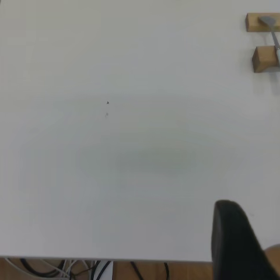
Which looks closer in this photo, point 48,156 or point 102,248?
point 102,248

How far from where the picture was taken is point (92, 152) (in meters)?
0.52

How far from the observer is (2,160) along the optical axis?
20.59 inches

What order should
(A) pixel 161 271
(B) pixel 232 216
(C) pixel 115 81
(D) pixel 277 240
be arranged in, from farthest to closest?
(A) pixel 161 271 > (C) pixel 115 81 > (D) pixel 277 240 > (B) pixel 232 216

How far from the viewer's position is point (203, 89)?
1.843 feet

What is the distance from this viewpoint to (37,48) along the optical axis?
2.023 feet

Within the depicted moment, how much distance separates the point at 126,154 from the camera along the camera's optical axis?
0.52 metres

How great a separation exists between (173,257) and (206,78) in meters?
0.28

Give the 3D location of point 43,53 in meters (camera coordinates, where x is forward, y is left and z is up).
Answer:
(0.611, 0.162, 0.147)

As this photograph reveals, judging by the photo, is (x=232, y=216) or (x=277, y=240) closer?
(x=232, y=216)

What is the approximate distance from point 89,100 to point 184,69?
16.1cm

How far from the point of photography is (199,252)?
1.477 feet

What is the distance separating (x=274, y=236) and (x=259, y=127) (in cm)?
15.8

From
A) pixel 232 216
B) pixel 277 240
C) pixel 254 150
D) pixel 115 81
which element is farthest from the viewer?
pixel 115 81

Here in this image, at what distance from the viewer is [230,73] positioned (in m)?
0.57

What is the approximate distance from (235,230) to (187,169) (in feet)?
1.33

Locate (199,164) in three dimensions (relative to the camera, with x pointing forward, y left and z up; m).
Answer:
(0.505, -0.084, -0.034)

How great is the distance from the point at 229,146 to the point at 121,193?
0.17m

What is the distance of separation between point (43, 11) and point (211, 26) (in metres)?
0.30

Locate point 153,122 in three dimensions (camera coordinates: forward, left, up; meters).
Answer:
(0.540, -0.020, 0.027)

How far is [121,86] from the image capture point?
1.880 feet

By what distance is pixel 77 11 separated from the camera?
0.65 m

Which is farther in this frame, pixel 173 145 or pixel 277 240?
pixel 173 145
